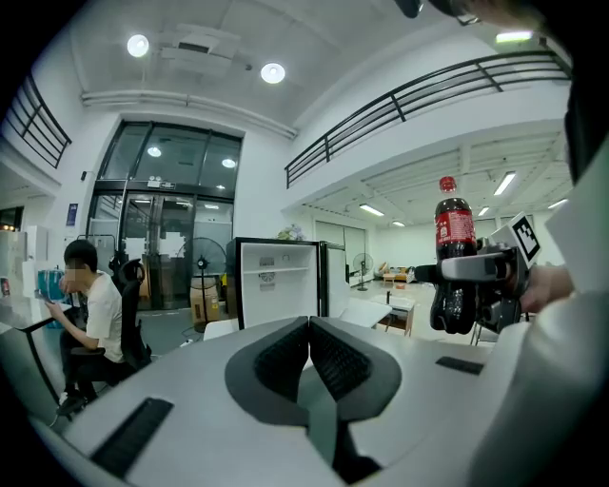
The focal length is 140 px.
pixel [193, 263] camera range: 278 centimeters.
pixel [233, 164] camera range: 334 centimeters.
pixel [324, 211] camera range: 479 centimeters.
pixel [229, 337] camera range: 7 centimeters.
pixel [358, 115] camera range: 213 centimeters.
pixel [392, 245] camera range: 604 centimeters.
